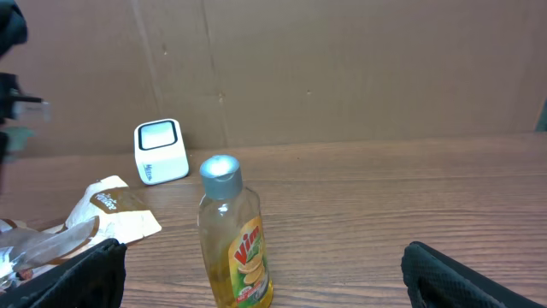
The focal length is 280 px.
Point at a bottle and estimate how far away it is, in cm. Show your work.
Location: (232, 240)
Edge pixels: (200, 237), (262, 228)
Size in pixels = sqrt((262 - 200)**2 + (237 - 228)**2) = 63 px
True size ~ 5.3 cm
Depth = focal length * true size / size in pixels = 280 * 5.3 / 63 = 23.6 cm
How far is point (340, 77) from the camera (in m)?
0.56
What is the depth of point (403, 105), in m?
0.57
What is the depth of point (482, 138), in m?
0.57
